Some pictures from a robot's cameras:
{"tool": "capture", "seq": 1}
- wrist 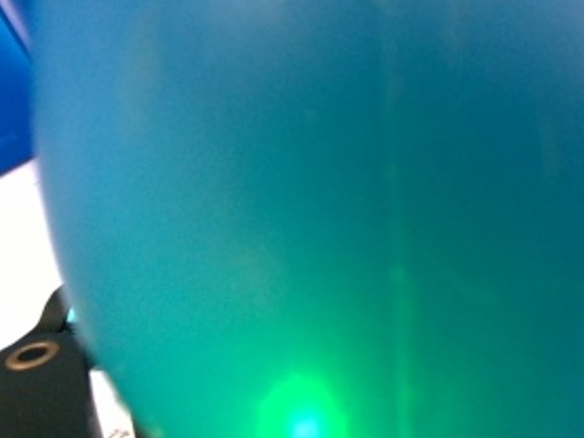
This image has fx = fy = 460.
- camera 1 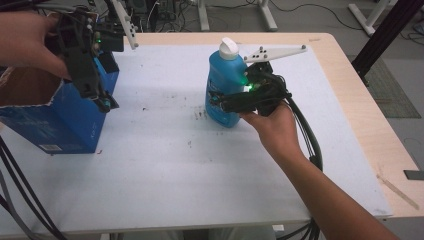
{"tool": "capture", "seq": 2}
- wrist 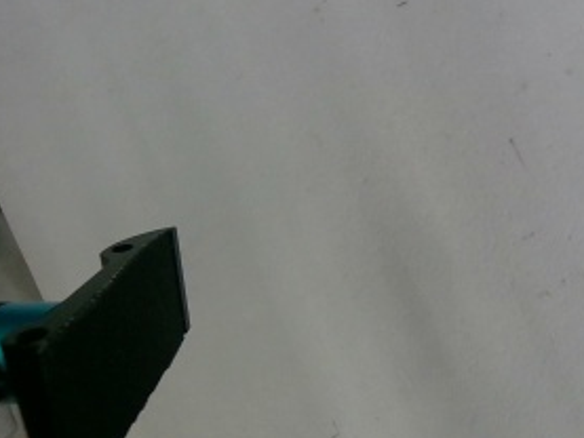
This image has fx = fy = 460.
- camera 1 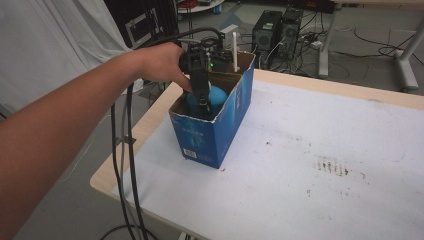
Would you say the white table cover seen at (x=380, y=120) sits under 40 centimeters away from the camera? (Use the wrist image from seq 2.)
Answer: Yes
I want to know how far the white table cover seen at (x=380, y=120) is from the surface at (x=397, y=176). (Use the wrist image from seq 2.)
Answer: 2.8 centimeters
